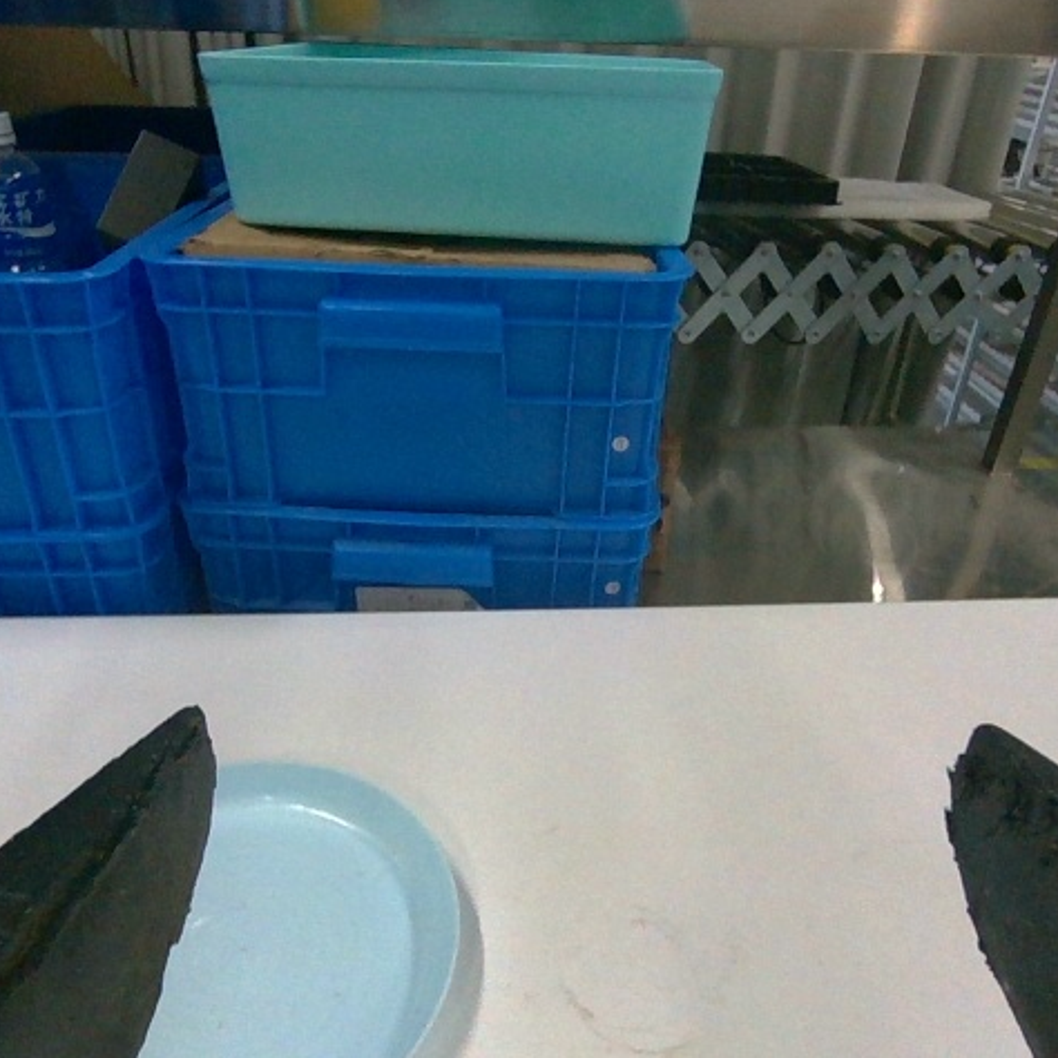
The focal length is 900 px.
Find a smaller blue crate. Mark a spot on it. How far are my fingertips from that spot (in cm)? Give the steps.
Where the fingertips would meet: pixel (577, 748), depth: about 10.1 cm
Smaller blue crate: pixel (275, 556), depth: about 58.7 cm
Forward = object depth - fingertip depth = 58.7 - 10.1 = 48.6 cm
Right of the fingertips: about -15.4 cm
Down from the fingertips: about -1.5 cm
Straight-line distance = sqrt(forward^2 + right^2 + down^2) = sqrt(48.6^2 + (-15.4)^2 + (-1.5)^2) = 51.0 cm
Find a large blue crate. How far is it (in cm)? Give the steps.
Pixel: (340, 387)
Opposite edges: (178, 377), (664, 384)
Size in the image = sqrt((664 - 178)^2 + (384 - 377)^2) = 486 px
Real size: about 29.0 cm
Distance = focal length * real size / size in the image = 900 * 29.0 / 486 = 53.7 cm
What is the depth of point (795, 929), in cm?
37.7
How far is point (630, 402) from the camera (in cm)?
54.1
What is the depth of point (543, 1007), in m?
0.34
